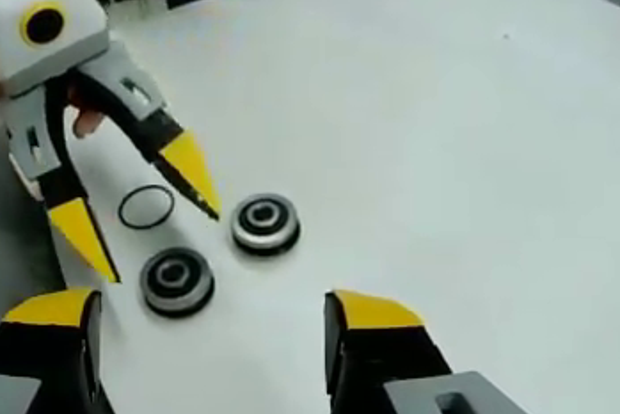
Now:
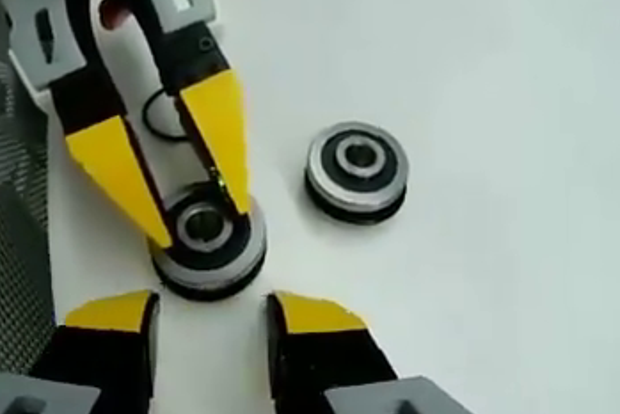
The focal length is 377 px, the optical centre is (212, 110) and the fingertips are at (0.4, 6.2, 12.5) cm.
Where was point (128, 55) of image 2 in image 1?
[91, 159]
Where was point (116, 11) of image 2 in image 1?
[91, 117]
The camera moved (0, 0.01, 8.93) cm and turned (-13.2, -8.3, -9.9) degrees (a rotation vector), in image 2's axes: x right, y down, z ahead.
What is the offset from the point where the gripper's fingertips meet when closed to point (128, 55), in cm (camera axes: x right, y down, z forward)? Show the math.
Match in image 1: (91, 159)
Lens distortion: too large to triangulate
Estimated depth ≈ 23.8 cm
Right of the camera = (x − centre x) × depth / focal length = (128 − 212) × 23.8 / 377 = -5.3 cm
Down from the camera = (y − centre y) × depth / focal length = (55 − 110) × 23.8 / 377 = -3.5 cm
Offset = (right, down, depth) − fingertips = (-5.3, -3.5, 23.8) − (0.4, 6.2, 12.5) = (-5.7, -9.7, 11.3) cm
Between the fingers? no
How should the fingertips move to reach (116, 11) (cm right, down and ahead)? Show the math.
Match in image 1: (91, 117)
Lens distortion: too large to triangulate
Estimated depth ≈ 19.5 cm
Right of the camera ≈ -5.2 cm
Down from the camera ≈ -5.4 cm
Offset = (right, down, depth) − fingertips = (-5.2, -5.4, 19.5) − (0.4, 6.2, 12.5) = (-5.6, -11.6, 7.0) cm
Between the fingers? no
